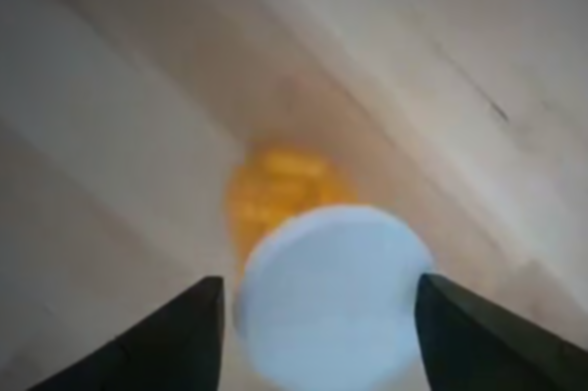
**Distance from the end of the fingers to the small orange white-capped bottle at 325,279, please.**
Something like 0.4 cm.

